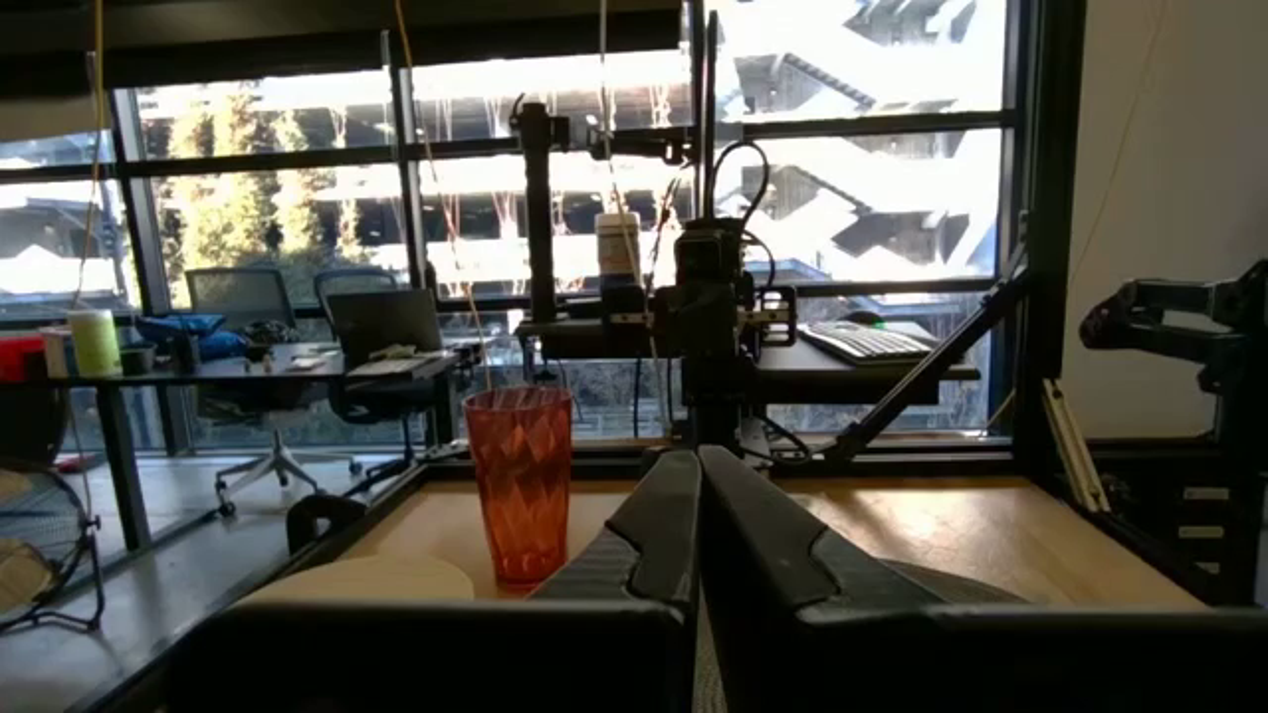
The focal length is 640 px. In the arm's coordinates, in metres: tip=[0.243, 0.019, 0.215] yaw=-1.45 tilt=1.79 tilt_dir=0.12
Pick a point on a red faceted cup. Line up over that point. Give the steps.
Red faceted cup: at (518, 416)
Spot straight below the gripper: below the image
Gap right in the image ≈ -0.110 m
Gap up in the image ≈ 0.385 m
Image right, in the arm's axes = (cos(yaw), sin(yaw)) = (cos(-1.45), sin(-1.45)) = (0.121, -0.993)
Image up, in the arm's axes = (-sin(yaw), cos(yaw)) = (0.993, 0.121)
Move = gap right × image right + gap up × image up = -0.110 × (0.121, -0.993) + 0.385 × (0.993, 0.121) = (0.369, 0.156) m
New position = tip + move = (0.243, 0.019) + (0.369, 0.156) = (0.612, 0.175) m
Distance to move = √(0.369² + 0.156²) = 0.401 m
Lined up before the move (within 0.02 m)? 0.401 ≥ 0.02, so no
